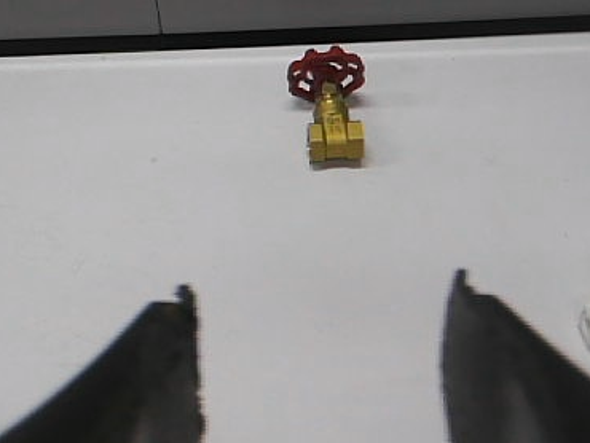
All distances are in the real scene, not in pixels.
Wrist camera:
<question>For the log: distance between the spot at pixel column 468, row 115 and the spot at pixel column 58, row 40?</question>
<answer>31 cm</answer>
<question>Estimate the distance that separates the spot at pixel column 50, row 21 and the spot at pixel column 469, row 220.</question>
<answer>33 cm</answer>
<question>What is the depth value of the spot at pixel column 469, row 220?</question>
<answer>46 cm</answer>
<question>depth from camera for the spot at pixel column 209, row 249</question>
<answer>45 cm</answer>
